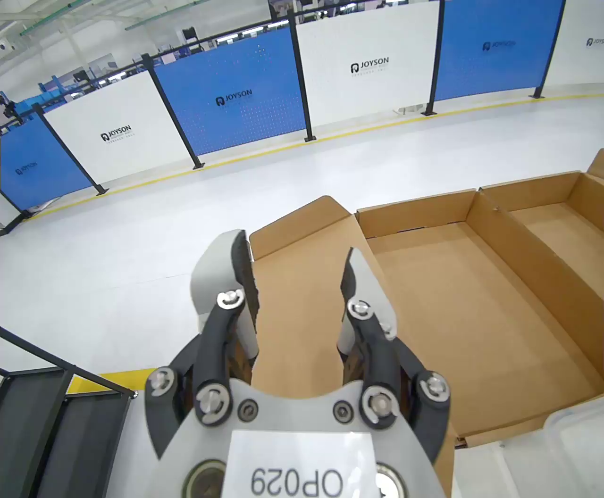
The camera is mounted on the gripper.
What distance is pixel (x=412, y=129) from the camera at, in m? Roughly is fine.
~2.3 m
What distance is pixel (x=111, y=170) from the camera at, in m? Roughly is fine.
~2.8 m
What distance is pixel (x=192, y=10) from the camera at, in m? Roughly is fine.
~3.1 m
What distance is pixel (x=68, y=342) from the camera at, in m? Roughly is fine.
~1.3 m
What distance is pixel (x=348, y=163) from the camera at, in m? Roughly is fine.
~2.1 m
